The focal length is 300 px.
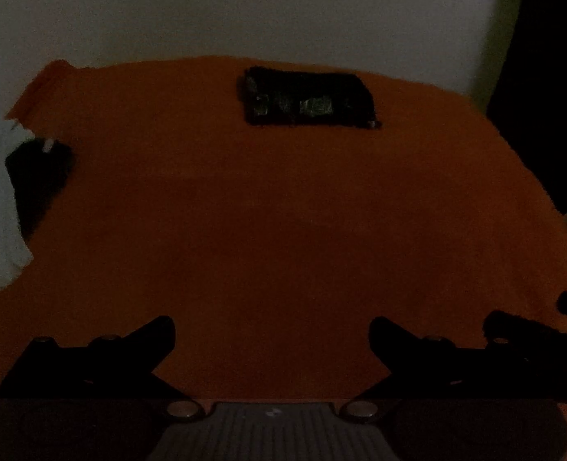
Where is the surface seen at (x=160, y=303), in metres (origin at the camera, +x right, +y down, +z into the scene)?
(-0.131, 0.077, 0.298)

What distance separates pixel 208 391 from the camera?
0.805ft

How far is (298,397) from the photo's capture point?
0.25 m

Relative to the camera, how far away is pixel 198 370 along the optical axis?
0.26 meters

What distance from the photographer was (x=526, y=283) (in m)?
0.36

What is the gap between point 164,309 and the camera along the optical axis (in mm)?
294

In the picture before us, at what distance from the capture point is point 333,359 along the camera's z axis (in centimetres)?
28.0

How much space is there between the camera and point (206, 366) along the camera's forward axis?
0.858ft

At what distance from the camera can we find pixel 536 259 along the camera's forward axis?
402 mm

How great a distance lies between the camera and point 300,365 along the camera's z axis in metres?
0.27
